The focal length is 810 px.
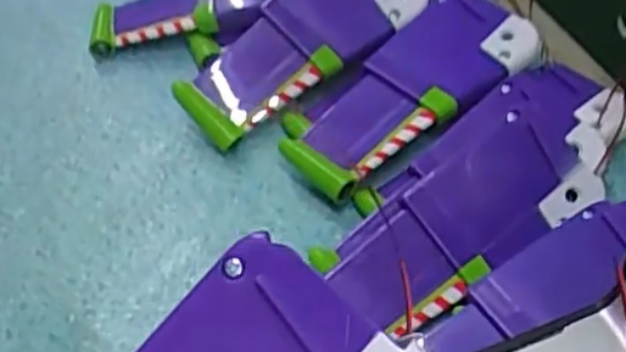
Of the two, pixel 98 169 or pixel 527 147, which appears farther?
pixel 98 169

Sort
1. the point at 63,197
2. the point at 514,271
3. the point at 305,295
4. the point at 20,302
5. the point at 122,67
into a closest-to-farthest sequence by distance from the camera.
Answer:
the point at 305,295
the point at 514,271
the point at 20,302
the point at 63,197
the point at 122,67

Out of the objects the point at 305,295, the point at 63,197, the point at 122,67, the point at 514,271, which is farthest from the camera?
the point at 122,67

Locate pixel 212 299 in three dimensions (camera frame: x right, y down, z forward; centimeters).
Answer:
(-2.0, 2.4, 16.2)

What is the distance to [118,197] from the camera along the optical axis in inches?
13.63

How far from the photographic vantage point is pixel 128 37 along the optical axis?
404 millimetres

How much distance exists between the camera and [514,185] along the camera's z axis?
29.3 cm

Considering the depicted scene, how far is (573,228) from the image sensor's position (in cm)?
28.4

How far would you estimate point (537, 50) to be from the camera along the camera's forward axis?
1.175ft

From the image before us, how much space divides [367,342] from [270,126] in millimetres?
214

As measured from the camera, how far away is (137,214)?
34.0 centimetres

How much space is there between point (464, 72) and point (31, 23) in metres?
0.224

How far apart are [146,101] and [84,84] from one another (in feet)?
0.123

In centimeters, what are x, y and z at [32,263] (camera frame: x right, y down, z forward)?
(-11.0, 3.5, 32.7)

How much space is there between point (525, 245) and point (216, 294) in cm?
15.7

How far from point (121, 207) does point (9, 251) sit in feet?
0.151

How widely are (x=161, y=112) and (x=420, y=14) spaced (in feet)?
0.415

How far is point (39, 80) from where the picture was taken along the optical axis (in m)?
0.402

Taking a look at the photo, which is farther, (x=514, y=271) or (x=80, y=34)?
(x=80, y=34)

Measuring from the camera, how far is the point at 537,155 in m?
0.300

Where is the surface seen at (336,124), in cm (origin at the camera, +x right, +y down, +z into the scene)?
(1.0, -2.2, 34.7)

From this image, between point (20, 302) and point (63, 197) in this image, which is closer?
point (20, 302)

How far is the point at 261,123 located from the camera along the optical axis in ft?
1.188
